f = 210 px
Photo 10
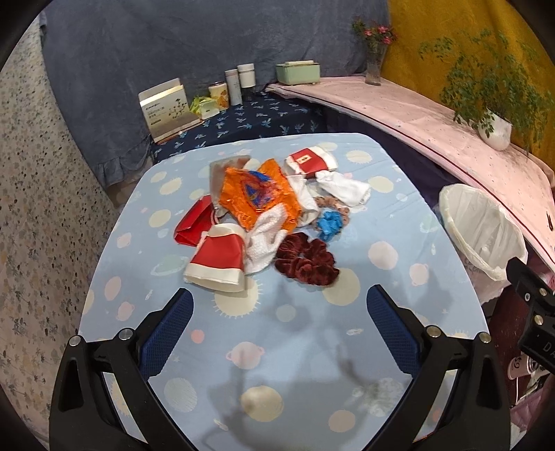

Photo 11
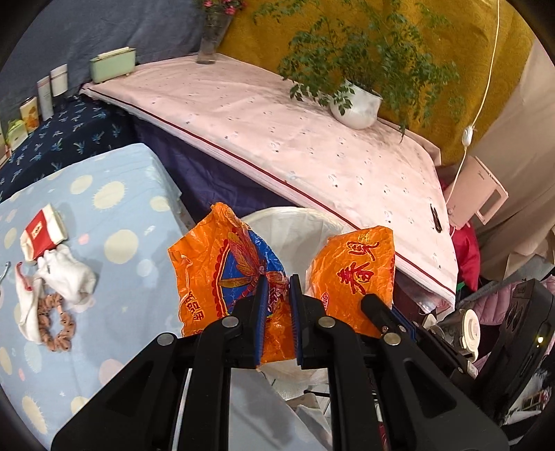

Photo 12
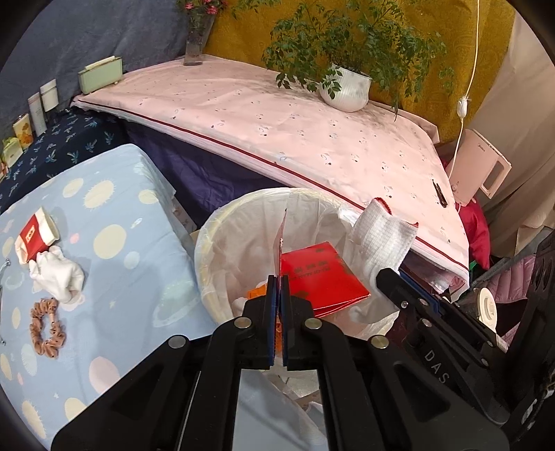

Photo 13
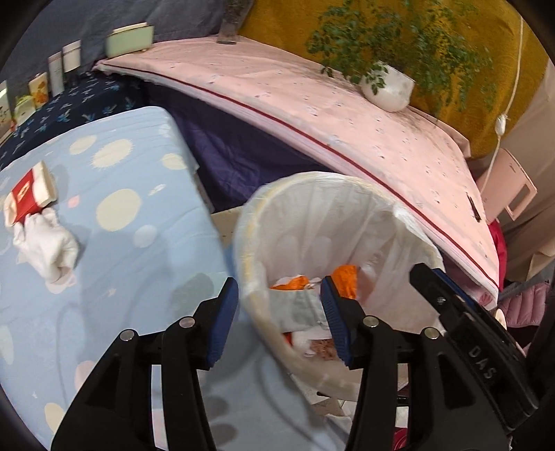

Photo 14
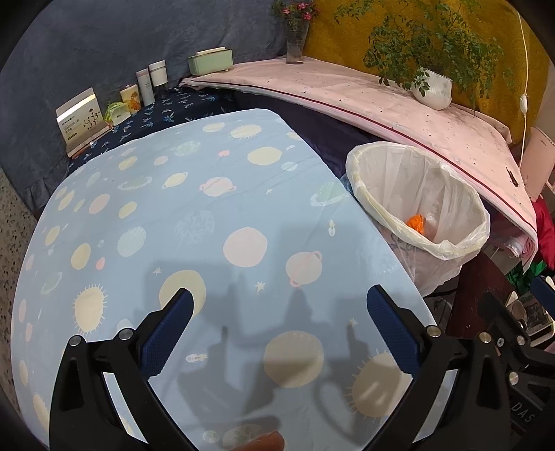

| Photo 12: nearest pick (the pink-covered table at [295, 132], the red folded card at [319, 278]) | The red folded card. |
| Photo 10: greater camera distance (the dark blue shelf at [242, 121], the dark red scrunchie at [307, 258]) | The dark blue shelf. |
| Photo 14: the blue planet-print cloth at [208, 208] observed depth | 25.8 cm. |
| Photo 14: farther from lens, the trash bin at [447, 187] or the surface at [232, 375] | The trash bin at [447, 187]. |
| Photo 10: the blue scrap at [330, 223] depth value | 29.5 cm. |
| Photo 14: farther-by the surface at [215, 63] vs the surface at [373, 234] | 50.5 cm. |
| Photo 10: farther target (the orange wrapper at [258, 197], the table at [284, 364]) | The orange wrapper. |
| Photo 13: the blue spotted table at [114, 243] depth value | 15.2 cm. |
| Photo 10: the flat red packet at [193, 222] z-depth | 29.9 cm. |
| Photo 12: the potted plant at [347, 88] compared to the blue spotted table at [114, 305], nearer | The blue spotted table. |
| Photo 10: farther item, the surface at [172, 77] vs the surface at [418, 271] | The surface at [172, 77]. |
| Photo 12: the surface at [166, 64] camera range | 72.4 cm. |
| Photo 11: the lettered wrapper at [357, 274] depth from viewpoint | 18.5 cm. |
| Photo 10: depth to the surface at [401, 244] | 29.2 cm. |
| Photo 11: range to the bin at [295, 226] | 35.6 cm. |
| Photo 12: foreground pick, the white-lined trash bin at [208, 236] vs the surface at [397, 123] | The white-lined trash bin at [208, 236]. |
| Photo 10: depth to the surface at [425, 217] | 32.0 cm. |
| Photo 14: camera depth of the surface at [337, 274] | 19.8 cm. |
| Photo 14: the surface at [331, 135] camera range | 63.8 cm. |
